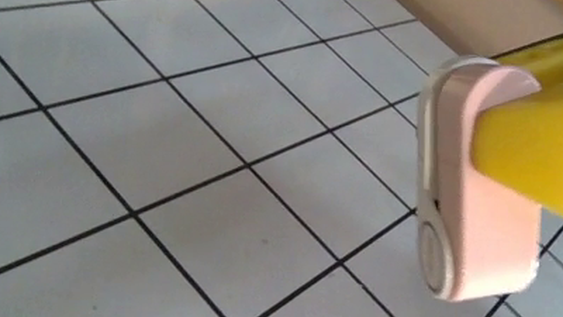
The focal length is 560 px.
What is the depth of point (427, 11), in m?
0.758
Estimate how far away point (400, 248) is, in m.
0.426
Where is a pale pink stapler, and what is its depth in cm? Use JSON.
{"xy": [479, 230], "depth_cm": 14.3}
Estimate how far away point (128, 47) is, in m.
0.438
